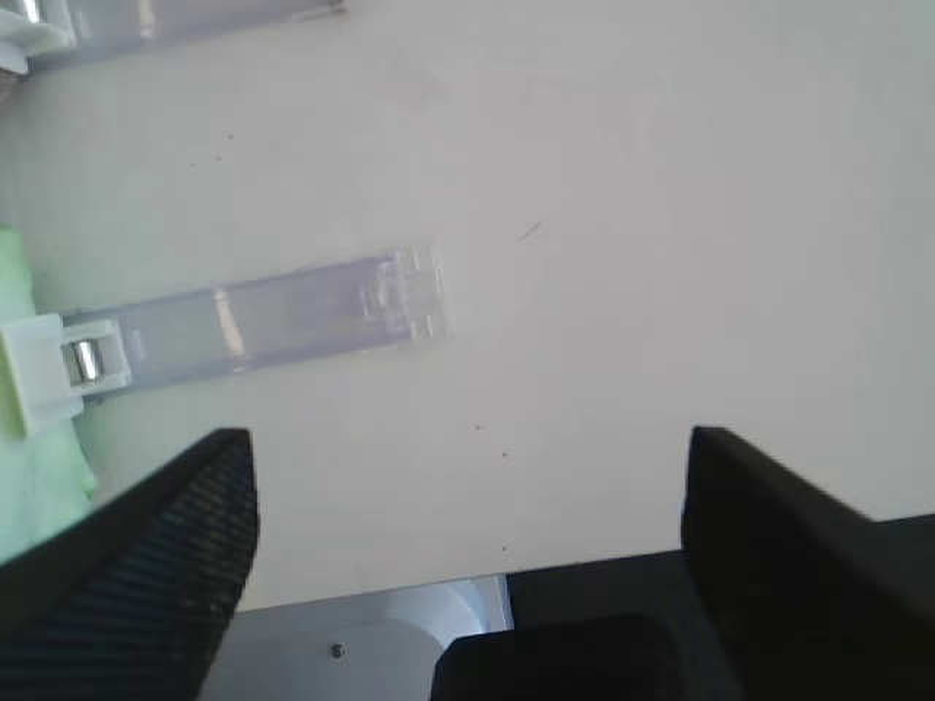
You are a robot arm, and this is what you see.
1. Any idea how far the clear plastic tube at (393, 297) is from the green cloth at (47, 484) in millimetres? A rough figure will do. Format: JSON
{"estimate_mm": 132}
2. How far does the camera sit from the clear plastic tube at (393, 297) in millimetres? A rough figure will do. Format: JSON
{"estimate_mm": 273}
